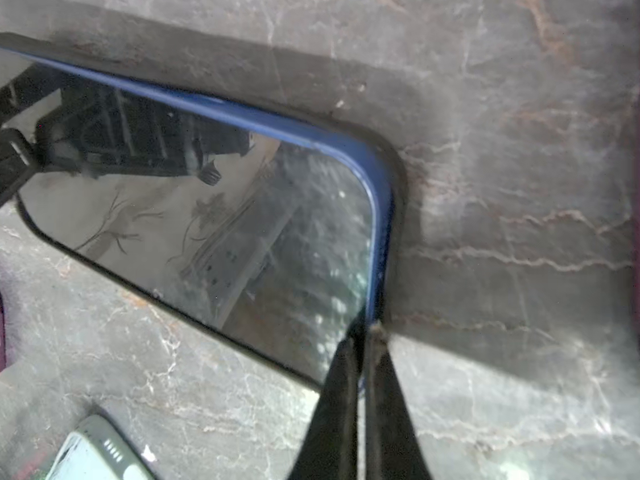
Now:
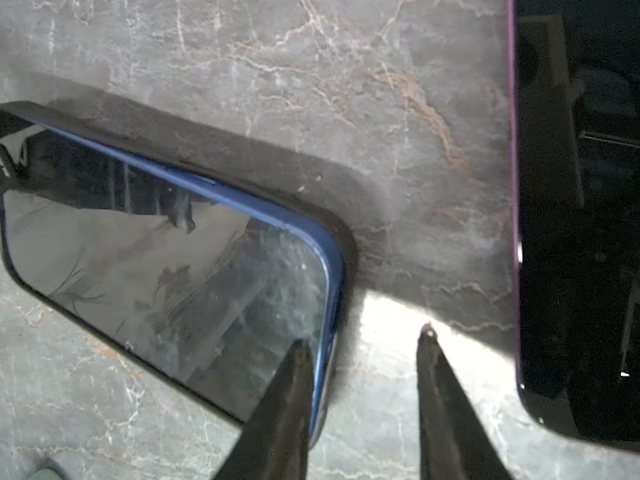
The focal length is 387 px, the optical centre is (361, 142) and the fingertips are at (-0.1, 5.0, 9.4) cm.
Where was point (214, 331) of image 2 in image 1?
[245, 274]
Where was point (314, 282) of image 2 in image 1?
[357, 213]
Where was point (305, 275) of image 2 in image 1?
[345, 205]
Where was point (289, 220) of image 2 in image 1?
[319, 138]
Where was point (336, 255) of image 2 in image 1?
[382, 181]
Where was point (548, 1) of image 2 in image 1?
out of view
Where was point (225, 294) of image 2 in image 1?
[251, 234]
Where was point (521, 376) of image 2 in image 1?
out of view
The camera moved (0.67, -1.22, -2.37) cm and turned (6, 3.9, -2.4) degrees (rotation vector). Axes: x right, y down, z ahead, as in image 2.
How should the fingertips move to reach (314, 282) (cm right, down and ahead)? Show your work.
Match in image 1: (357, 213)
Lens distortion: small, but non-square pixels can throw off triangulation
Depth ≈ 10.1 cm
Right of the camera ≈ -1.2 cm
Down from the camera ≈ 3.5 cm
From the fingertips = (right, down, depth) − fingertips = (-1.2, 3.5, 10.1) − (-0.1, 5.0, 9.4) = (-1.1, -1.5, 0.7) cm
Between the fingers? maybe
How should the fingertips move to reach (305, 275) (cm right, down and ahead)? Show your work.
Match in image 1: (345, 205)
Lens distortion: small, but non-square pixels can throw off triangulation
Depth ≈ 10.2 cm
Right of the camera ≈ -1.5 cm
Down from the camera ≈ 3.3 cm
From the fingertips = (right, down, depth) − fingertips = (-1.5, 3.3, 10.2) − (-0.1, 5.0, 9.4) = (-1.4, -1.7, 0.8) cm
Between the fingers? maybe
